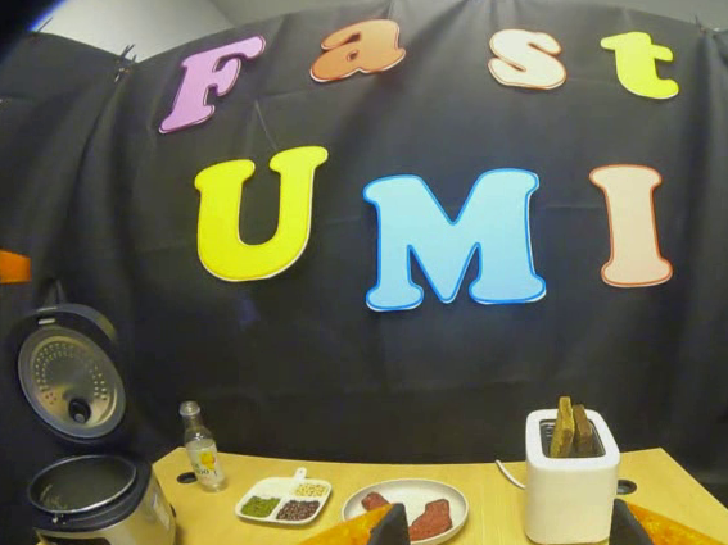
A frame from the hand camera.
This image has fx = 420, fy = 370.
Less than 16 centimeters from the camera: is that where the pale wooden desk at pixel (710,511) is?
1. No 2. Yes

1

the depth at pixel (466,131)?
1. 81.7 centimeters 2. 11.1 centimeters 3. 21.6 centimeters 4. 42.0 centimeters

1

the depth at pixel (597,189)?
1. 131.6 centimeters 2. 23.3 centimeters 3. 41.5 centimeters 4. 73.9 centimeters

4

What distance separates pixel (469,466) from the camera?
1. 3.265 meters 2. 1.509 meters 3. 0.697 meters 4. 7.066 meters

3

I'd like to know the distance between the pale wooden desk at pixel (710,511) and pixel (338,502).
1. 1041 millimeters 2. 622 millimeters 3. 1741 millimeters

2

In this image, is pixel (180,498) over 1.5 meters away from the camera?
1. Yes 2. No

2

